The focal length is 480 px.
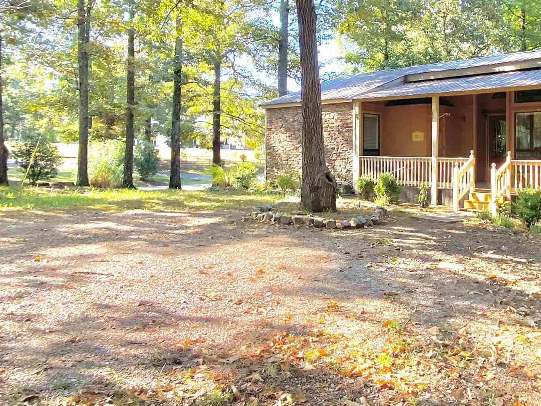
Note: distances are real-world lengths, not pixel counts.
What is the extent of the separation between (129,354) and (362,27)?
11.5 metres

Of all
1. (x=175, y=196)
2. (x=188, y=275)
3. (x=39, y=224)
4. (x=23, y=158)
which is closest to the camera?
(x=188, y=275)

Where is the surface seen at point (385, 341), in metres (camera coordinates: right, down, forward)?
(0.96, 1.09, 3.91)

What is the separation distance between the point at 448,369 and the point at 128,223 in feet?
23.5

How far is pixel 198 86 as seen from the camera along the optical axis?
23009 millimetres

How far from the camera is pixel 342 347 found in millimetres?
3876

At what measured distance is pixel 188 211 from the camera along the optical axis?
1122 centimetres

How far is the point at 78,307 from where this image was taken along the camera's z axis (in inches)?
197

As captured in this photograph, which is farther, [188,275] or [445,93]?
[445,93]

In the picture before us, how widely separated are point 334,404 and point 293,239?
4625 mm

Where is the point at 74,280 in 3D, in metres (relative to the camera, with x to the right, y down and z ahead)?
(-1.84, 0.72, 5.79)

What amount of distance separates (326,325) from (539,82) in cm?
759

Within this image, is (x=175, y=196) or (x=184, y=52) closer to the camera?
(x=175, y=196)

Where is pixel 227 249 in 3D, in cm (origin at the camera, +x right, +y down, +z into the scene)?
(-46, 58, 708)

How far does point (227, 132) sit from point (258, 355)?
74.2ft

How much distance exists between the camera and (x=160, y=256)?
22.5 feet

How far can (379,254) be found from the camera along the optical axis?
21.7ft

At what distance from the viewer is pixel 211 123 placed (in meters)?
25.5

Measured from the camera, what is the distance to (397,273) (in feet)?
18.6

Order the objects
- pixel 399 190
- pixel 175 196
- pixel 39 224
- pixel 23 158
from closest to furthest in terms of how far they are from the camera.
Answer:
pixel 39 224
pixel 399 190
pixel 175 196
pixel 23 158

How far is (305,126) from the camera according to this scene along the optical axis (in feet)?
31.3

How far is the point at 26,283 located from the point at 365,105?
10821 millimetres

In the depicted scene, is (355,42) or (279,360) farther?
(355,42)
